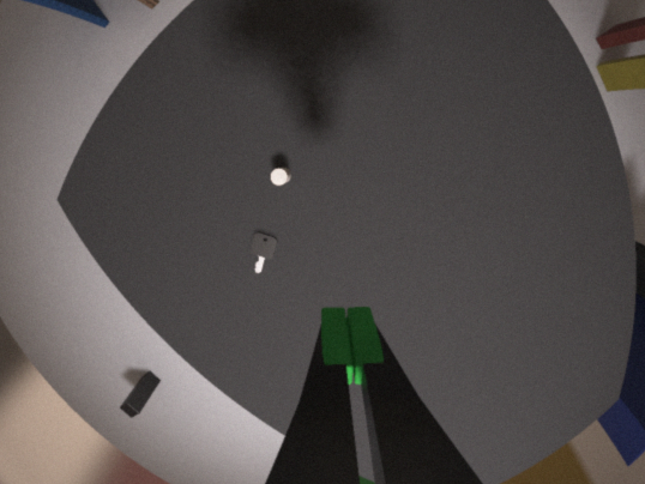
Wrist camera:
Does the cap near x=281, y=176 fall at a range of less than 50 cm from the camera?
yes
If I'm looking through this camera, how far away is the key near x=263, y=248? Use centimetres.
26.1
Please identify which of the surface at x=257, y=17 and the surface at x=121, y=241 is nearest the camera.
surface at x=257, y=17
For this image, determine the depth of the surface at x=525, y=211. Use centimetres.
23.5
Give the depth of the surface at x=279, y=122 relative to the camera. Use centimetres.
22.6
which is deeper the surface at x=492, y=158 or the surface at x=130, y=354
surface at x=130, y=354
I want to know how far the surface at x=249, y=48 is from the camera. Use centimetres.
20.4
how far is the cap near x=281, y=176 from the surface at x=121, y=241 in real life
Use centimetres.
22.5
